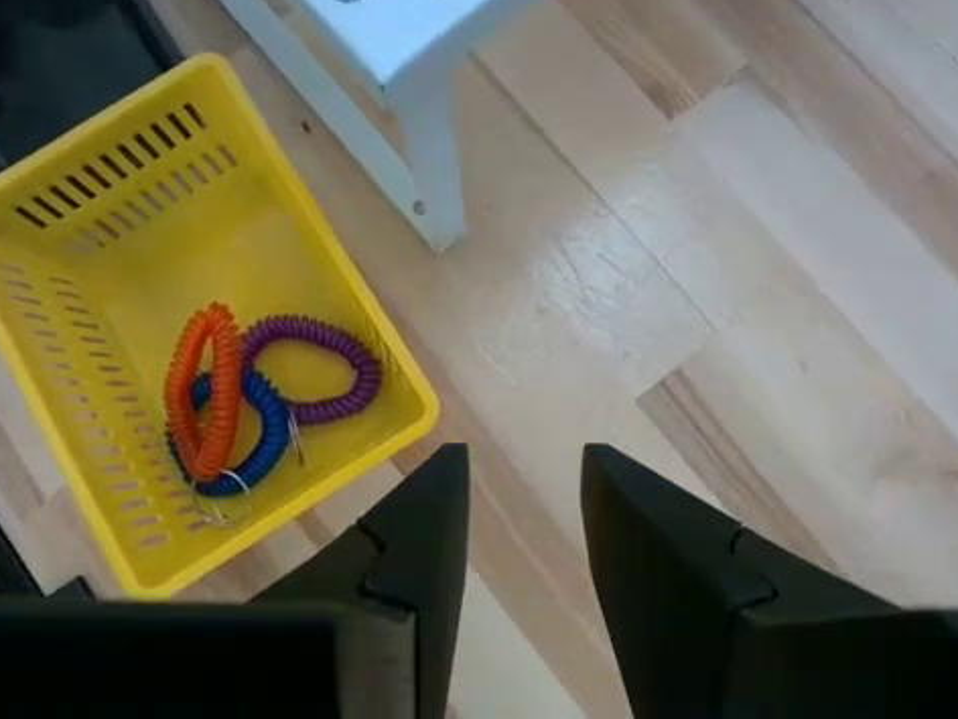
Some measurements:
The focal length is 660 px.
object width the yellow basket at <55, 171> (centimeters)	11
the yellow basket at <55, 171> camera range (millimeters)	232
